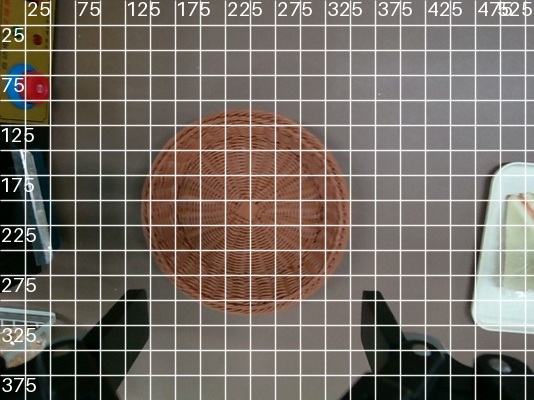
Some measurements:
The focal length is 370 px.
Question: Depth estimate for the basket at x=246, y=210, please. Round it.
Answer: 22 inches.

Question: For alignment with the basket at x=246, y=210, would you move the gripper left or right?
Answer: Left.

